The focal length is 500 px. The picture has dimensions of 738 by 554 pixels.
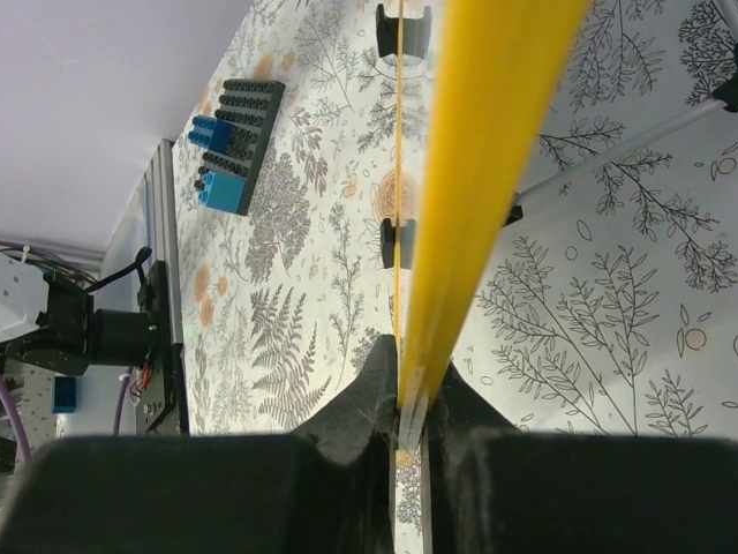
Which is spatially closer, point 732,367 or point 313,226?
point 732,367

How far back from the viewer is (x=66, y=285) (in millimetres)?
528

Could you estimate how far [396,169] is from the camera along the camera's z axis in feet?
1.039

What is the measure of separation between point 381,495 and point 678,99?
0.675 feet

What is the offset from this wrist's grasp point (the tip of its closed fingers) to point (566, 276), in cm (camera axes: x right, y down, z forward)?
(7.4, -2.0, 6.4)

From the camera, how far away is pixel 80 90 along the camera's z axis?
65.8cm

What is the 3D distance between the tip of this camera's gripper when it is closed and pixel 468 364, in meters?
0.109

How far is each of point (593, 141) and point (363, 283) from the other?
16.4 cm

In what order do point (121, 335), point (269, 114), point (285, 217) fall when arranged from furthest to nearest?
point (121, 335) > point (269, 114) > point (285, 217)

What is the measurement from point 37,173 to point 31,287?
341 millimetres

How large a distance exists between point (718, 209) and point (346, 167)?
24.6 cm

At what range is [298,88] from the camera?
0.443 m

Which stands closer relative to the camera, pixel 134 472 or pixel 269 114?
pixel 134 472

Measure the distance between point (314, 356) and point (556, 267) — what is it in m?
0.193

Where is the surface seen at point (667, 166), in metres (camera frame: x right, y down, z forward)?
(0.118, -0.044, 0.186)

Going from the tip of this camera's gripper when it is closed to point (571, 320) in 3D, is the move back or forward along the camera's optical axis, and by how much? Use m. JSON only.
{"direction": "forward", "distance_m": 0.060}

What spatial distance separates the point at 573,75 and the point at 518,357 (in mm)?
135

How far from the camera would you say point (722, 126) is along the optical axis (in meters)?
0.172

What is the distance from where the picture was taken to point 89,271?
2.927ft

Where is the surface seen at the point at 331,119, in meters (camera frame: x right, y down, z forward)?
(-0.028, -0.121, 0.390)

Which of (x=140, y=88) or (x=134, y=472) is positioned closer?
(x=134, y=472)

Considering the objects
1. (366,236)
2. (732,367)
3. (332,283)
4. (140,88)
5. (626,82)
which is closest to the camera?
(732,367)

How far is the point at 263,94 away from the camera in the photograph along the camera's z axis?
0.472 meters

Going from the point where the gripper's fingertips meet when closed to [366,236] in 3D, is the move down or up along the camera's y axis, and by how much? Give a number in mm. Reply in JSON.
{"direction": "up", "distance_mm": 47}

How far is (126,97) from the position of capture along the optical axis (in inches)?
26.73

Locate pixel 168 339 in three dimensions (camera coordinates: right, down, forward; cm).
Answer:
(-21.9, 7.0, 57.0)

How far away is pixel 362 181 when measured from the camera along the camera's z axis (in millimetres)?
344
